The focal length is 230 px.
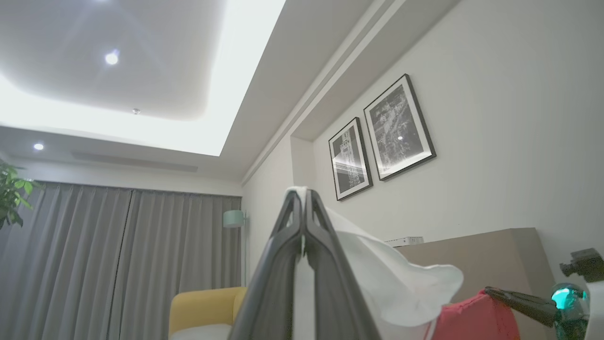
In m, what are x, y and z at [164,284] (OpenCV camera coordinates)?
(-1.832, 1.402, 3.024)

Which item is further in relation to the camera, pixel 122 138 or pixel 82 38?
pixel 122 138

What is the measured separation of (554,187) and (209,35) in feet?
7.19

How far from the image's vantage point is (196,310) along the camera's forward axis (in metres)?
2.34

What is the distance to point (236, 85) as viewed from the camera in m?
2.18

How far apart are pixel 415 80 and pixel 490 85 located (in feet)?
1.48

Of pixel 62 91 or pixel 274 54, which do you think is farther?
pixel 62 91

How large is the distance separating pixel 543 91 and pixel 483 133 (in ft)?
0.86

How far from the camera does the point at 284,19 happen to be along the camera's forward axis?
1.43m

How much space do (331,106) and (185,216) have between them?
9.059 feet

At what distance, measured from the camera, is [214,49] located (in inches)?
71.95

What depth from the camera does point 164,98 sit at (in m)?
2.28

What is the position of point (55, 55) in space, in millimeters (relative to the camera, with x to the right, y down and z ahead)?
(-1978, -1005, 1714)

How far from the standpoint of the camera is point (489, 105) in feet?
3.46

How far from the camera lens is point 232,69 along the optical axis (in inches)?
79.38

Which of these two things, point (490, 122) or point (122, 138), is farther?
point (122, 138)

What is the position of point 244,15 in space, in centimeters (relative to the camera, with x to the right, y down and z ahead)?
(-40.1, -115.8, 159.0)

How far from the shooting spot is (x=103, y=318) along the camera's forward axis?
259.3cm

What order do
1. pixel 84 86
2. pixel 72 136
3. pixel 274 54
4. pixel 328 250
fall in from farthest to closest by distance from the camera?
pixel 72 136 → pixel 84 86 → pixel 274 54 → pixel 328 250

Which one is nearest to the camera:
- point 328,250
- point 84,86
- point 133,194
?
point 328,250

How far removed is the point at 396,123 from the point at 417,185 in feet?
1.42

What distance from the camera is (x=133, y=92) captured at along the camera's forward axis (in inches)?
85.51

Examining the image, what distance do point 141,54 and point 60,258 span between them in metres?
2.64
